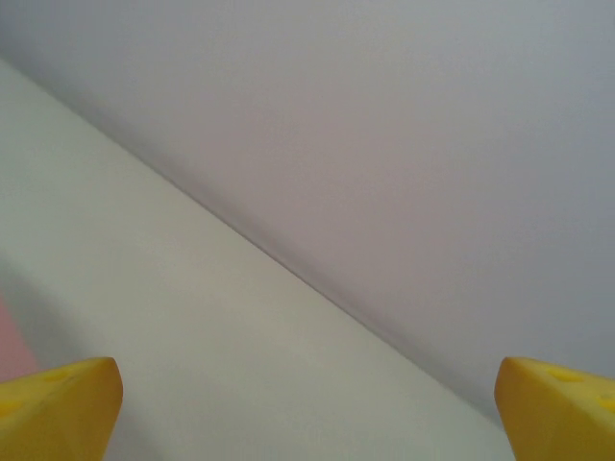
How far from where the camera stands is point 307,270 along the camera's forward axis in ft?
2.09

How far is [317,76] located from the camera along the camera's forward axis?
51.5cm

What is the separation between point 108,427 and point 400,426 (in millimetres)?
453

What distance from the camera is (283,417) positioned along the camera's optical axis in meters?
0.39

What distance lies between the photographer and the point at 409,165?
1.701ft

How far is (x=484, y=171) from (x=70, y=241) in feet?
1.66

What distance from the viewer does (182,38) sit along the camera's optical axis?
1.844 feet

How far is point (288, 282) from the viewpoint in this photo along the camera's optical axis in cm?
56.5

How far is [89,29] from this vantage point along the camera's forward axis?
2.003 ft

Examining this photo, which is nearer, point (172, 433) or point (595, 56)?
point (172, 433)

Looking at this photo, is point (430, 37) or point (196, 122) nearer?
point (430, 37)

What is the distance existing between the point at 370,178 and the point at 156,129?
0.38m

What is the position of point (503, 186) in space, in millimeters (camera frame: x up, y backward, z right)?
(56, -487, 253)

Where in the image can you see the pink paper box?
(10, 350)

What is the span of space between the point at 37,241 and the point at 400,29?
0.48 m

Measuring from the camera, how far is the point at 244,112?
0.57m

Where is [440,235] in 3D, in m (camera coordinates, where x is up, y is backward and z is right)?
(-0.008, -0.541, 0.189)

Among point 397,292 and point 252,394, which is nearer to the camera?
point 252,394
